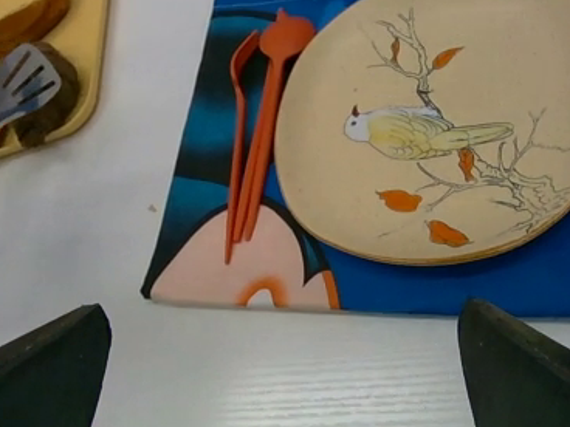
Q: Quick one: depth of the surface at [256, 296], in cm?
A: 38.0
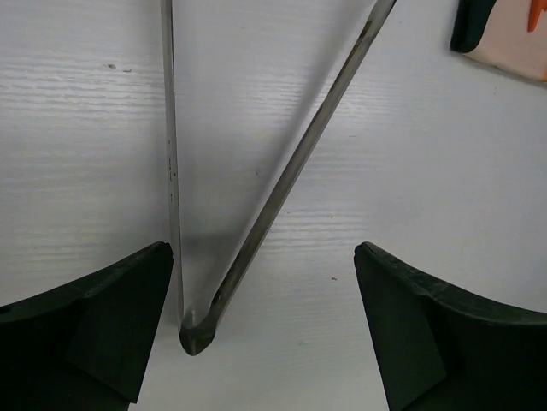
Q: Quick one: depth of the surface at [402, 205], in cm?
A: 22.6
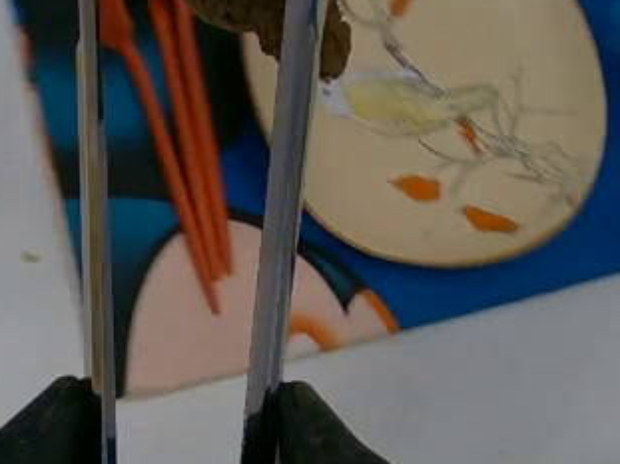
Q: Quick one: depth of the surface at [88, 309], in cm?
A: 33.3
